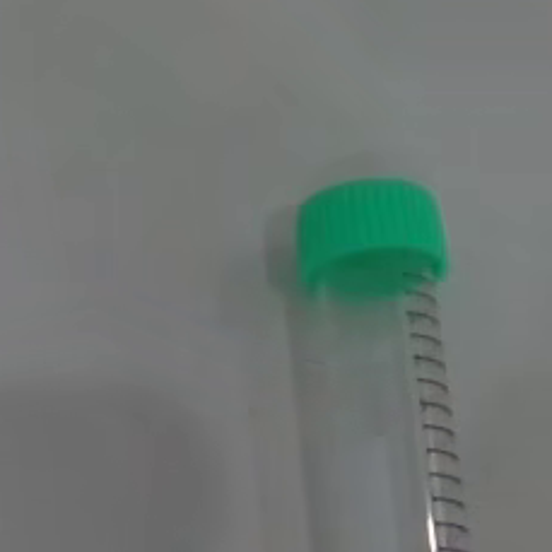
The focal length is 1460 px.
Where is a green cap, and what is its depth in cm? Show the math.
Location: (370, 235)
Edge pixels: (297, 238), (444, 238)
Apparent span = 444 − 297 = 147 px
True span ≈ 2.2 cm
Depth = focal length × true span ÷ apparent span = 1460 × 2.2 ÷ 147 = 21.9 cm
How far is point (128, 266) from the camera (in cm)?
23.1
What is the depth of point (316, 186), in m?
0.23
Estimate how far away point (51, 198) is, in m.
0.24
